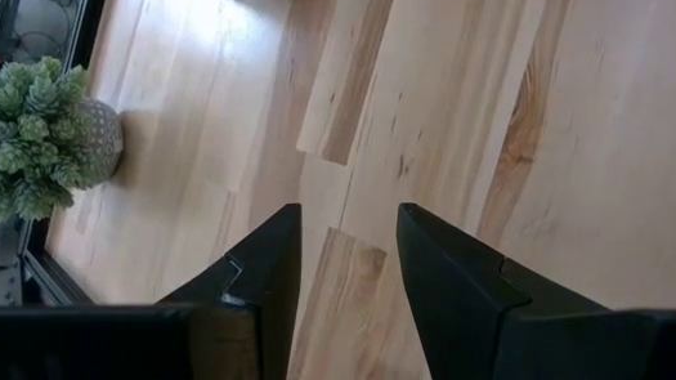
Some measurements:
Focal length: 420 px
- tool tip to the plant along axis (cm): 21.7
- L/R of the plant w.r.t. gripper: left
